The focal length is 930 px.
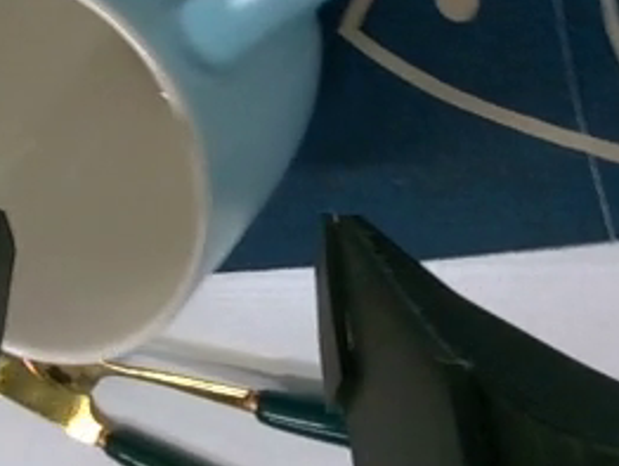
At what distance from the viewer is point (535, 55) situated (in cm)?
22.9

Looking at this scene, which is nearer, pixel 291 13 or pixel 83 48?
pixel 291 13

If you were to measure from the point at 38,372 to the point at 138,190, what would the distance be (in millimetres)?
153

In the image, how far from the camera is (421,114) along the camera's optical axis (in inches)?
9.64

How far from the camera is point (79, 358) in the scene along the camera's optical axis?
0.183m

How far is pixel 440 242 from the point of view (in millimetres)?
260

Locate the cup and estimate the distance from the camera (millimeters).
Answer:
(105, 109), 225 millimeters

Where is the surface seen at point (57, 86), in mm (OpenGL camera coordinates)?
(-61, 35, -216)

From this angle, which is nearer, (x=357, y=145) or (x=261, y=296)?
(x=357, y=145)

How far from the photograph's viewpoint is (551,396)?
8.2cm

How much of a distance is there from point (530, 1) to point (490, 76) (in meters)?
0.021

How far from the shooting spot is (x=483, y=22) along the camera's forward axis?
22.9 centimetres

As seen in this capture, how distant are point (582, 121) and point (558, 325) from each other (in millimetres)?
61

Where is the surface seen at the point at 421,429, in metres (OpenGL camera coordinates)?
(0.010, -0.018, -0.091)

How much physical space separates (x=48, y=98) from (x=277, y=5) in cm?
8.8

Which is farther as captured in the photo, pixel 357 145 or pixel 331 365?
pixel 357 145

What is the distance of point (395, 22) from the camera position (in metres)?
0.235

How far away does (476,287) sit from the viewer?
10.50 inches
